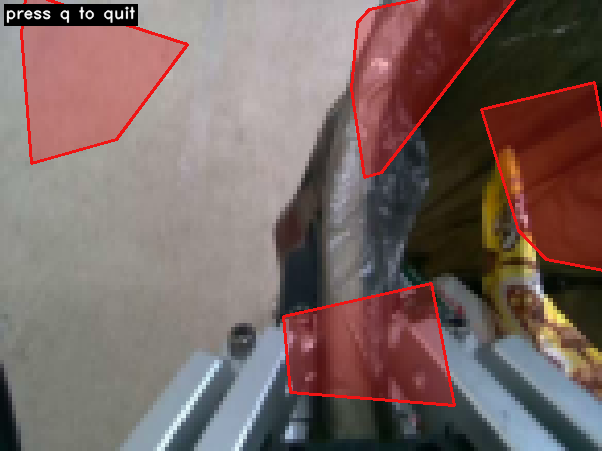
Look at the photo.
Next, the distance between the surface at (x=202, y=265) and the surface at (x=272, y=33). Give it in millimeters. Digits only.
497

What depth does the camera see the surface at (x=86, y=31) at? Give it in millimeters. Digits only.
731

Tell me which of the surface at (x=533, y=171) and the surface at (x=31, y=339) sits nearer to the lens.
surface at (x=533, y=171)

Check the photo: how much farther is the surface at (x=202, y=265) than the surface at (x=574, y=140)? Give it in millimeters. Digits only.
300

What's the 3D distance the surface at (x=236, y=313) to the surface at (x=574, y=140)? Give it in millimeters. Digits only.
410

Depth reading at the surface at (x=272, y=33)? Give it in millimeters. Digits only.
759

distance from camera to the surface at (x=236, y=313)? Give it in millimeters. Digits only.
467

